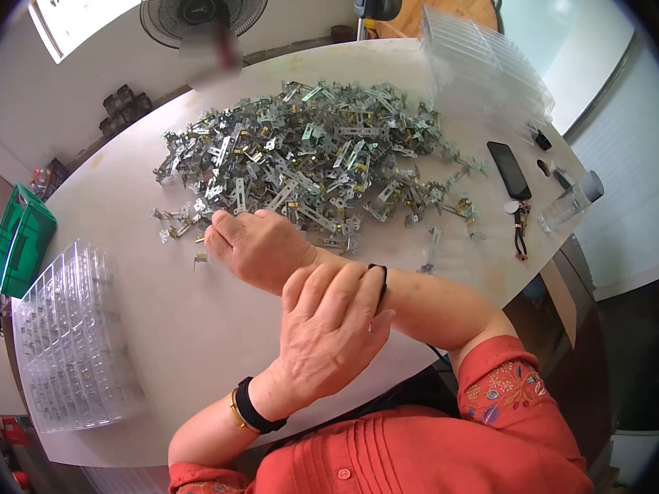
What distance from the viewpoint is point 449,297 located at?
0.258 m

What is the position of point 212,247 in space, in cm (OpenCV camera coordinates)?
(-12.5, 0.0, 25.3)

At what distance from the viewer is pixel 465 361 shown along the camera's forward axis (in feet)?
0.779

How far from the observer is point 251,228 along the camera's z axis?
25.9 centimetres

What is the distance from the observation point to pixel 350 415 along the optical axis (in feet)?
1.063

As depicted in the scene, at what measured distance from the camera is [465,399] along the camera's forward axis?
20.8cm

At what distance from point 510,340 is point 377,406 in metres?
0.219

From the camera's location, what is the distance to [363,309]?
0.206 meters

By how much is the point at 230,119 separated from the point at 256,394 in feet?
1.687

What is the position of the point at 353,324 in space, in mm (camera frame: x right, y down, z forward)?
(20, 64, 204)

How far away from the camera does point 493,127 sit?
1.723 feet

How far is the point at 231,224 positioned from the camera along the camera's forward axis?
25.2cm

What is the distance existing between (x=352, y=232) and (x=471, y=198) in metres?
0.286

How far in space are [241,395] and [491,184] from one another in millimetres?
608

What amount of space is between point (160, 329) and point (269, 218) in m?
0.298

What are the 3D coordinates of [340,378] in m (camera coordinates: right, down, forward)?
(0.011, 0.124, 0.216)

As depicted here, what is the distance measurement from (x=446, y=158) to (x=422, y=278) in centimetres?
35.5

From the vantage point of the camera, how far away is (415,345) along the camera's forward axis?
356 mm
